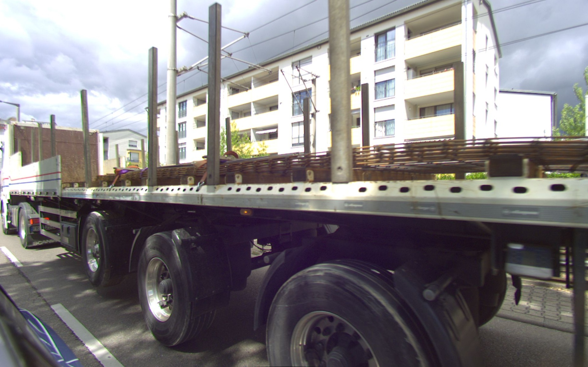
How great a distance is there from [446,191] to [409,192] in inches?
5.6

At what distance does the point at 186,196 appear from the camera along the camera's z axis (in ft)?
7.74

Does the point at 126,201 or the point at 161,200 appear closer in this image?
the point at 161,200

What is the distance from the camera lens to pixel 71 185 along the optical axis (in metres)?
4.79

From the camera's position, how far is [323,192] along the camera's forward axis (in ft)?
5.57

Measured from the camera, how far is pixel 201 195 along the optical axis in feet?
7.99

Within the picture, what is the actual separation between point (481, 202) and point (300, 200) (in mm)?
1210

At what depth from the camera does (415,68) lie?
1.25 meters

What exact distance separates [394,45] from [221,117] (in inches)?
41.8

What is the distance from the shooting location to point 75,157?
1003cm

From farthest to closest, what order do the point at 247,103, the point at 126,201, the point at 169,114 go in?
1. the point at 126,201
2. the point at 169,114
3. the point at 247,103

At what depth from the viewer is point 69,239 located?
6884mm

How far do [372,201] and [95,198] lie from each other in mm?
3772

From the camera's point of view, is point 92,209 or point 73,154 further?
point 73,154

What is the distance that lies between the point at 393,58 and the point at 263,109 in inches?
39.0

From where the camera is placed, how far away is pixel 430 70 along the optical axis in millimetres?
1235

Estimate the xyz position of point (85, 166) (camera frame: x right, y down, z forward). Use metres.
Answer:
(-6.85, -0.51, 10.28)

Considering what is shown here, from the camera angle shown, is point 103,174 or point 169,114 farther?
point 103,174

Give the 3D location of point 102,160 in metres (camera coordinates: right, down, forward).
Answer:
(-6.50, -0.76, 10.64)

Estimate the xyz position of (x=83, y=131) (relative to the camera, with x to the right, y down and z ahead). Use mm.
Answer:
(-6917, -1674, 10265)

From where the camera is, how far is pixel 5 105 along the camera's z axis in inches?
1151

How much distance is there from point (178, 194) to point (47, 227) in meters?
5.70

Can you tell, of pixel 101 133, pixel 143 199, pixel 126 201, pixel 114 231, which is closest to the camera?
pixel 143 199
